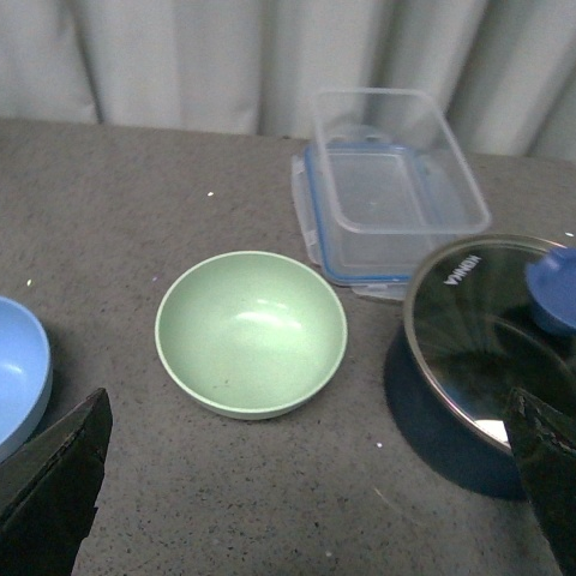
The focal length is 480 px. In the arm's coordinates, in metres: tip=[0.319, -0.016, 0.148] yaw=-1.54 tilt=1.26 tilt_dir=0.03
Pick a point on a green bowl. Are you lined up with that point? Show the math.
Green bowl: at (251, 327)
Spot straight below the gripper: below the picture
Offset right in the picture ≈ -0.011 m
Offset up in the picture ≈ 0.193 m
Picture right, in the arm's axes = (cos(yaw), sin(yaw)) = (cos(-1.54), sin(-1.54)) = (0.031, -1.000)
Picture up, in the arm's axes = (-sin(yaw), cos(yaw)) = (1.000, 0.031)
Move = offset right · picture right + offset up · picture up = -0.011 · (0.031, -1.000) + 0.193 · (1.000, 0.031) = (0.193, 0.017) m
Goal = tip + move = (0.319, -0.016) + (0.193, 0.017) = (0.512, 0.001) m
Distance to move = √(0.193² + 0.017²) = 0.194 m
Lined up (within 0.02 m)? 0.194 ≥ 0.02, so no
